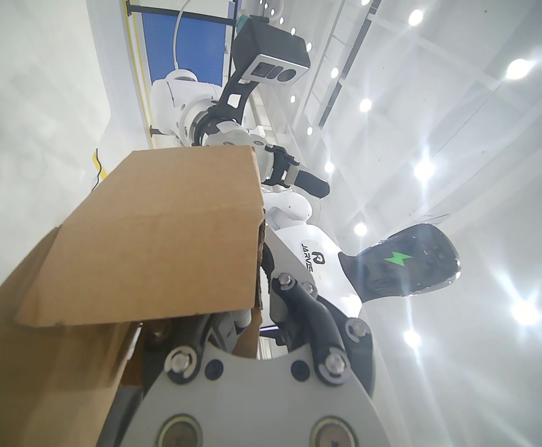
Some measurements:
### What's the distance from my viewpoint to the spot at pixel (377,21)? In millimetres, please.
It's roughly 3773 millimetres from the lens.

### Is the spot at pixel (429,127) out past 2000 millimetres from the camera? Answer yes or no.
yes

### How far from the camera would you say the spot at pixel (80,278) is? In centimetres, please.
Roughly 5.8 centimetres.

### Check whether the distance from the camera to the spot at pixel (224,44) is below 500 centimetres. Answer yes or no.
yes

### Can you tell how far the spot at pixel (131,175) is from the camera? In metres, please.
Somewhere near 0.097 metres.

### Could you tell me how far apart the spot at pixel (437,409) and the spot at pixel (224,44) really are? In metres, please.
Roughly 5.985 metres in a straight line.

